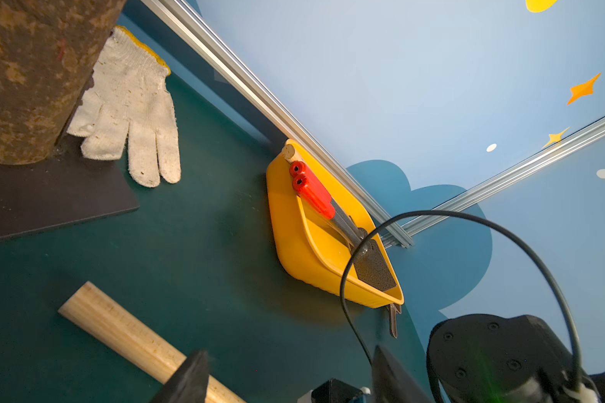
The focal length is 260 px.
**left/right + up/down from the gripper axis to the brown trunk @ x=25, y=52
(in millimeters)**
left: 128 millimeters, then up: 93 millimeters

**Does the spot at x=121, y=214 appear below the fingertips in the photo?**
no

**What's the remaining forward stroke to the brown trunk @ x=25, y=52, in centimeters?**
8.1 centimeters

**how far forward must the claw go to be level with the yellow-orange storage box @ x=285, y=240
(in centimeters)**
21.6 centimeters

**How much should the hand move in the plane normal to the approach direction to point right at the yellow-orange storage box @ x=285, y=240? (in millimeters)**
left: 5 millimeters, then down: 103 millimeters

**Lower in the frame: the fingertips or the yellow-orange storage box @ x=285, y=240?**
the fingertips

